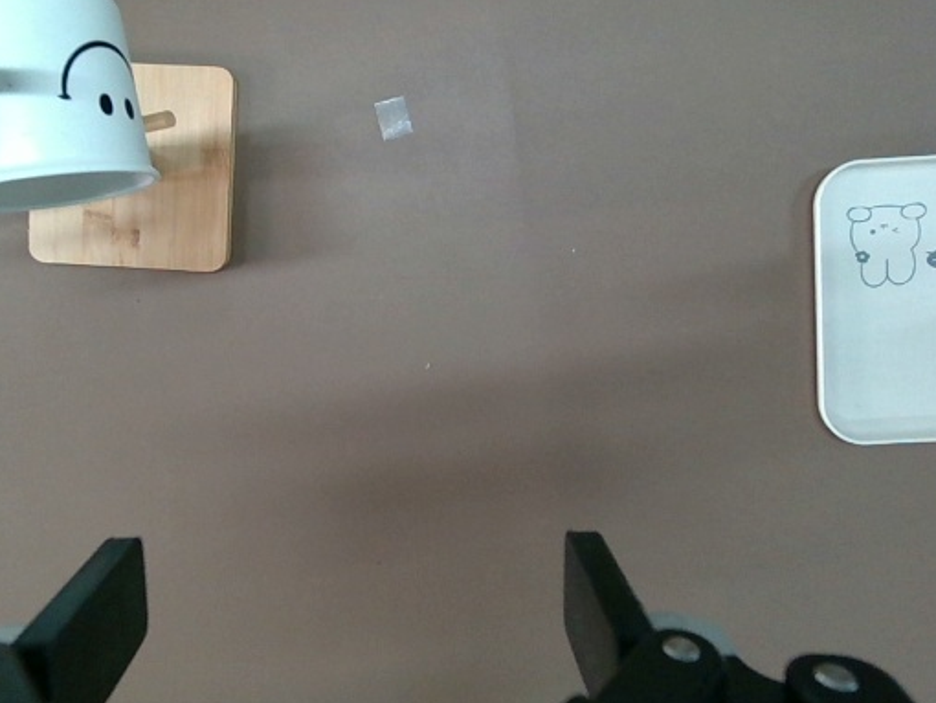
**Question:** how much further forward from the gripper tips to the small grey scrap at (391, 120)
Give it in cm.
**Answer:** 40.9

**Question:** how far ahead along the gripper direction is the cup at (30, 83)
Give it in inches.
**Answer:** 5.1

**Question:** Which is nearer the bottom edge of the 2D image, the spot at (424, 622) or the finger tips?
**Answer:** the spot at (424, 622)

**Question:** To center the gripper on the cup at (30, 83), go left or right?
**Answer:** left

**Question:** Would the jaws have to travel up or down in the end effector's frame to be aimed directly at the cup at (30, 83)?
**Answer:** up

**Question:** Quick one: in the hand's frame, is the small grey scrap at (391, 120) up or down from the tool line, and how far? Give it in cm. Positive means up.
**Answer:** 15.3

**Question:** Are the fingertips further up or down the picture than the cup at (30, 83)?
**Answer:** down

